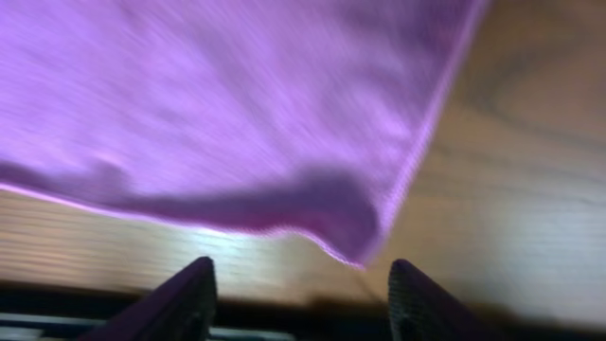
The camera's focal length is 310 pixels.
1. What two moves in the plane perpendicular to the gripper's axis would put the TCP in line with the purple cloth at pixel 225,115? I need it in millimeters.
The gripper should go 40 millimeters left and 29 millimeters up.
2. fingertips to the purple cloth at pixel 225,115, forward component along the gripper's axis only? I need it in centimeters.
Around 8.9 centimeters to go.
